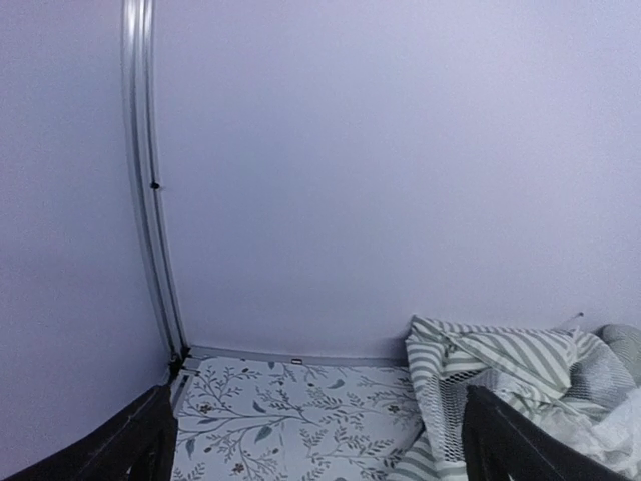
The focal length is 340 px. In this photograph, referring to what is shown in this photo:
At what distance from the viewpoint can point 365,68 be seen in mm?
377

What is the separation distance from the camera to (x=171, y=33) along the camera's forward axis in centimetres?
36.2

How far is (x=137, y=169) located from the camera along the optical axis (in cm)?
41.3

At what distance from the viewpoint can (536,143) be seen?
1.304ft

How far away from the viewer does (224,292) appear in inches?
19.90

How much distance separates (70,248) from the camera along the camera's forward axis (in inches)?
11.67

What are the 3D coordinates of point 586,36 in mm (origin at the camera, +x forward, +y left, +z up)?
(327, -387, 287)

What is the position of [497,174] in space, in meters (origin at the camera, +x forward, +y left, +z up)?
(0.419, -0.246, 0.084)

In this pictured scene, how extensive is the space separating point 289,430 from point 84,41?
52.3 cm

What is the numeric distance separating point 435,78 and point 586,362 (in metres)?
0.49

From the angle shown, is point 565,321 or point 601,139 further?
point 565,321

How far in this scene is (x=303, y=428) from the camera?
0.40 m

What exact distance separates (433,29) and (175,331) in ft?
1.93

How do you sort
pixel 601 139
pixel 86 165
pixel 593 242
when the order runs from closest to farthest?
pixel 86 165 → pixel 601 139 → pixel 593 242

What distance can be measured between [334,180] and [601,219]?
45.3 cm

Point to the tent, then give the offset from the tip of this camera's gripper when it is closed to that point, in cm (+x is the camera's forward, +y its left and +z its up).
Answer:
(533, 361), offset (25.7, -27.0, -10.5)

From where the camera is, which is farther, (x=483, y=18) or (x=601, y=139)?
(x=601, y=139)

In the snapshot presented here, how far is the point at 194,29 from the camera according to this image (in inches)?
14.22
